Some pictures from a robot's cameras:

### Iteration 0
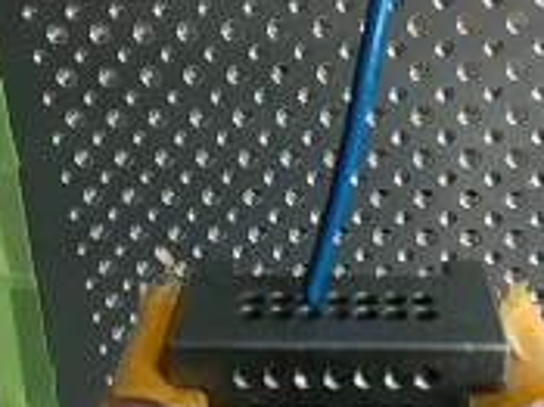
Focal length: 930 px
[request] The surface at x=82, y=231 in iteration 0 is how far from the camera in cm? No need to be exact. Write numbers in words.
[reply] Forty-seven centimetres

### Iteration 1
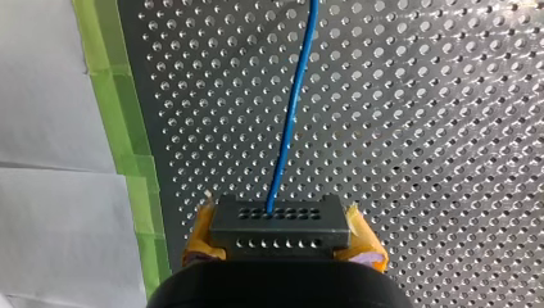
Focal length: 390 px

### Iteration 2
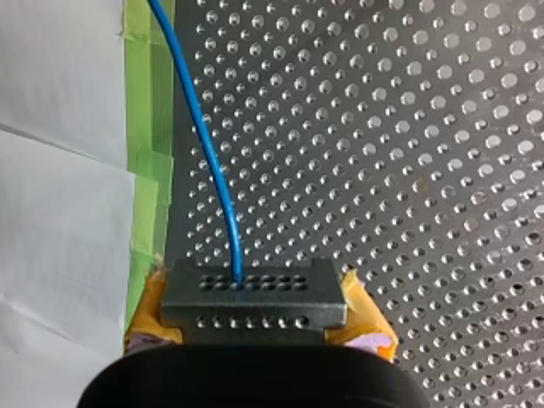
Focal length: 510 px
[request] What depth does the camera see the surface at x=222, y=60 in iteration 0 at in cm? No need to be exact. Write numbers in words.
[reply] Forty-one centimetres
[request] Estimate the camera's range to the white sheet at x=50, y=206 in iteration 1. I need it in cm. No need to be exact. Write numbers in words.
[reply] Fifty-two centimetres
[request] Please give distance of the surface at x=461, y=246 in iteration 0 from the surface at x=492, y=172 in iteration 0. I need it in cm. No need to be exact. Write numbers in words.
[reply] Four centimetres
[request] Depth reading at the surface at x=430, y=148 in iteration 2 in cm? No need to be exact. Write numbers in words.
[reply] Thirty-seven centimetres
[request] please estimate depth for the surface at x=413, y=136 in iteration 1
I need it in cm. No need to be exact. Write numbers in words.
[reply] Thirty-nine centimetres
